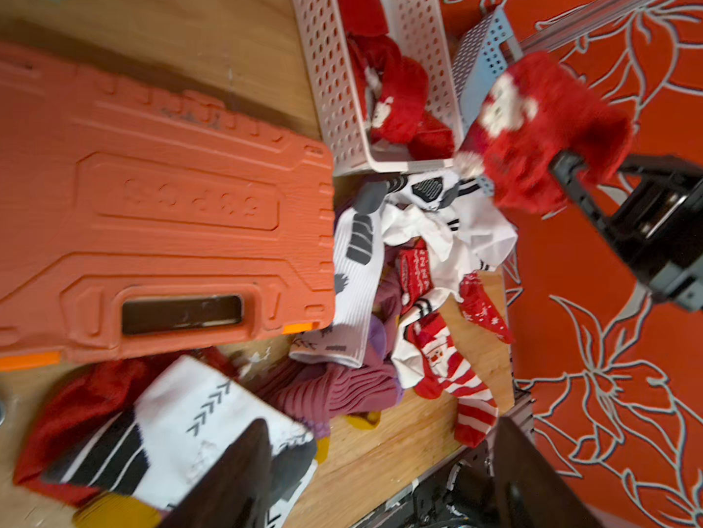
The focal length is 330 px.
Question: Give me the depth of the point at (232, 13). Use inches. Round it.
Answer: 14 in

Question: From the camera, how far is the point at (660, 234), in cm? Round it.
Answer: 19 cm

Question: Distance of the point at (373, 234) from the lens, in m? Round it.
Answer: 0.42 m

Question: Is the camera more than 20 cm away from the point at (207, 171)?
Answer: yes

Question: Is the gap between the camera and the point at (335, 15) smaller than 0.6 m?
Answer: yes

